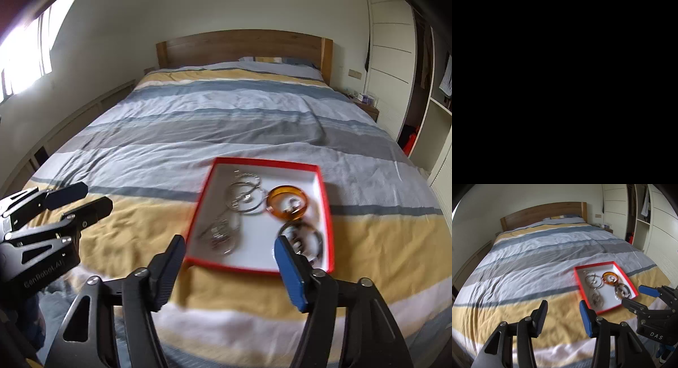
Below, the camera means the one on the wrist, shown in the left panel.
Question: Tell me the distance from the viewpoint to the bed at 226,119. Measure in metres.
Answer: 0.545 metres

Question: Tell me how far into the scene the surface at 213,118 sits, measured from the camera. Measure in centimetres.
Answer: 55.8 centimetres

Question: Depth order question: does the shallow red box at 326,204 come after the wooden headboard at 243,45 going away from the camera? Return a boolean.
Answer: false

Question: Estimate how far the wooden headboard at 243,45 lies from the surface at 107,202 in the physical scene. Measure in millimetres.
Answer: 1849 millimetres

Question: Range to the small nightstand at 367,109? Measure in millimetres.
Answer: 1143 millimetres

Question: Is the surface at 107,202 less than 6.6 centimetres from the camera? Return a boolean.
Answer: false

